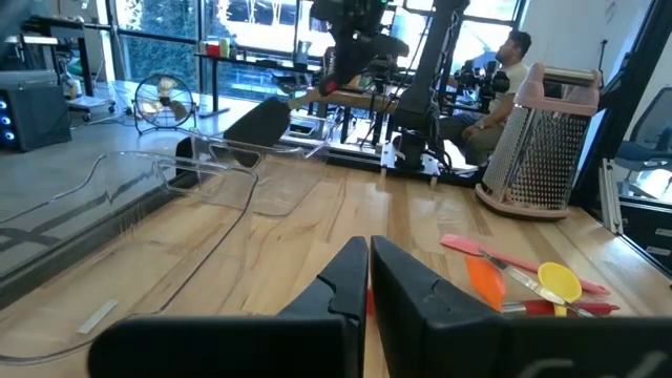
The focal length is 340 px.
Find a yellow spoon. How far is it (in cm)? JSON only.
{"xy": [559, 278], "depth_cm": 38.1}
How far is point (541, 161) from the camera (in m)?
0.59
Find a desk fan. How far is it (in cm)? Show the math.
Pixel: (164, 105)
Opposite edges: (134, 106), (192, 98)
Span in the image = √((192 - 134)² + (106 - 98)²) = 59 px
Actual span ≈ 66.5 cm
Distance from the camera = focal length · actual span / span in the image = 340 · 66.5 / 59 = 383.2 cm
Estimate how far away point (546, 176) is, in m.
0.60
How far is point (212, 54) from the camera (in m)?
4.26
